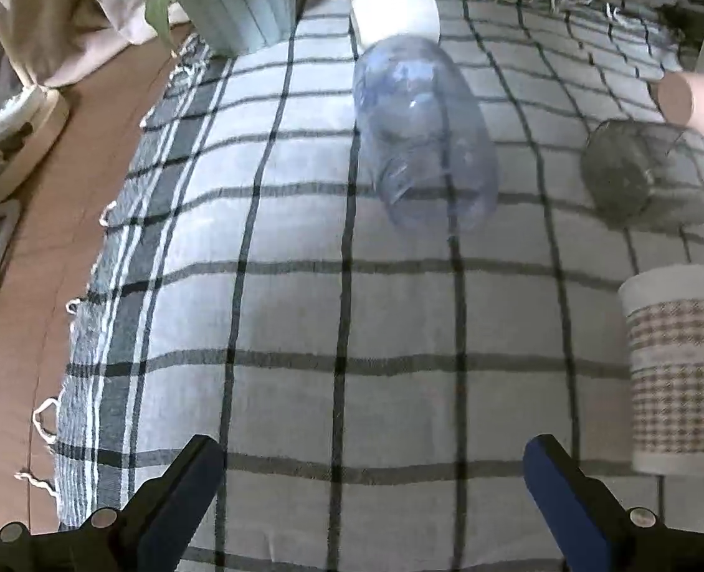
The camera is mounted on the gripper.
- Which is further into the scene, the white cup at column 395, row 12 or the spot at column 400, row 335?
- The white cup at column 395, row 12.
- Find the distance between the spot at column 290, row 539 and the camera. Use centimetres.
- 15.3 cm.
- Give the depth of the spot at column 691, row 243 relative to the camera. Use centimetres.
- 19.7 cm.
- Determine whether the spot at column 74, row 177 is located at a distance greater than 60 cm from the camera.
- No.
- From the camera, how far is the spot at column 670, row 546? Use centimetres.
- 4.3 cm.
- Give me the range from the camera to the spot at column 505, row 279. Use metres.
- 0.198 m.
